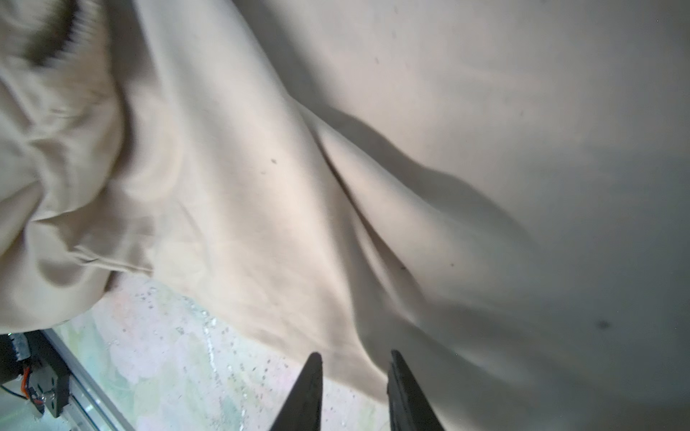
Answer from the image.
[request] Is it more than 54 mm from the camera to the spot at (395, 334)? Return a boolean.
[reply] true
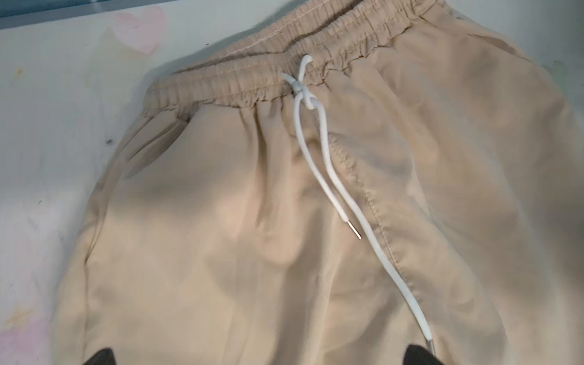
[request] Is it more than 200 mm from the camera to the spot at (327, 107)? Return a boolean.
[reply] true
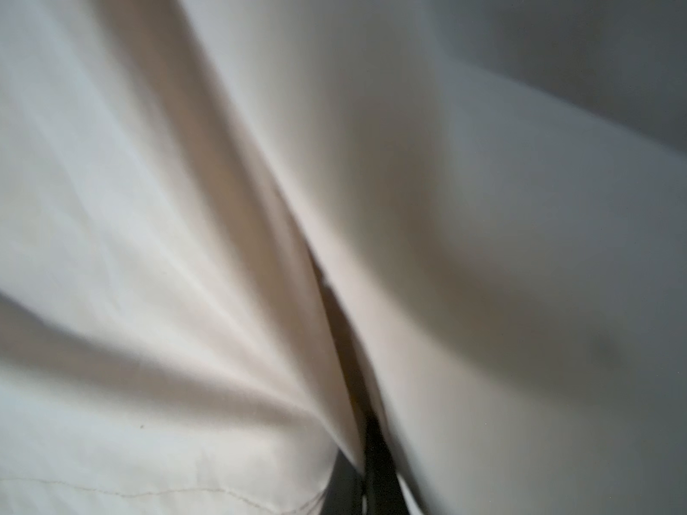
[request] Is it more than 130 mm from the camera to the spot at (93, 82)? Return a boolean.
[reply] false
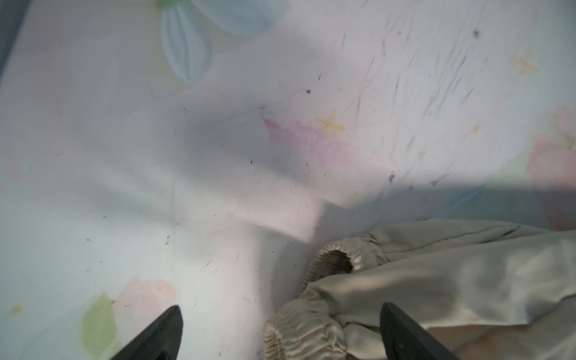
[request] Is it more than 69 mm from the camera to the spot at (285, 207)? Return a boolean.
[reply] true
